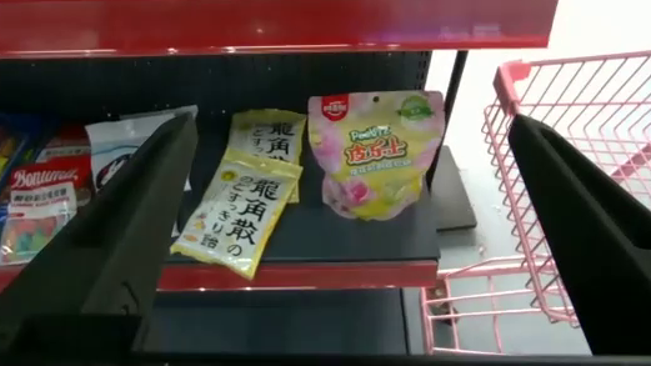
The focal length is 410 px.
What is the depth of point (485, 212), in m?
1.173
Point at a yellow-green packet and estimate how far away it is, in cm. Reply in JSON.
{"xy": [230, 224], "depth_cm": 58.5}
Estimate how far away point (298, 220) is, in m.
0.613
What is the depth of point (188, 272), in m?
0.576
